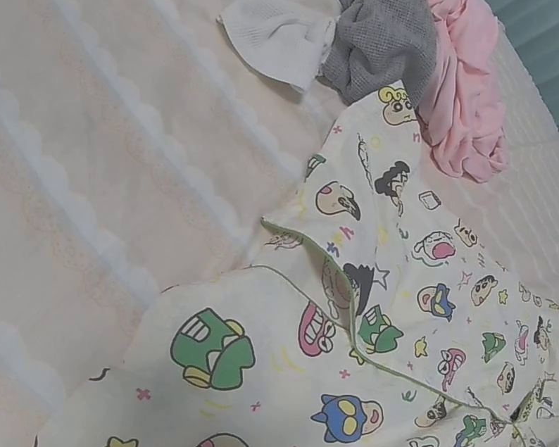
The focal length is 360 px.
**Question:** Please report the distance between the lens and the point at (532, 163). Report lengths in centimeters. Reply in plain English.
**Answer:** As far as I can tell, the point at (532, 163) is 69.5 cm from the camera.

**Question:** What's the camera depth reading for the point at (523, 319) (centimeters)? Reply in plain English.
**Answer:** The estimated depth of the point at (523, 319) from the camera is 41.5 cm.

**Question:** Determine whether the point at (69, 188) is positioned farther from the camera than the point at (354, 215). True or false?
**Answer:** False.

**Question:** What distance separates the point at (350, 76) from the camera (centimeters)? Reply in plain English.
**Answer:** The point at (350, 76) is at a depth of 36.3 cm.

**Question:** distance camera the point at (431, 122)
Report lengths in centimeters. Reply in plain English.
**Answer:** Looking through the camera, the point at (431, 122) is about 42.2 cm away.

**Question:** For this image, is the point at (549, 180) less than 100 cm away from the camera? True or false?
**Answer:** True.

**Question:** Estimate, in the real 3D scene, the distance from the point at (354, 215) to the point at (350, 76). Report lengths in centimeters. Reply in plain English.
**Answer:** The distance separating the point at (354, 215) and the point at (350, 76) is roughly 15.6 cm.

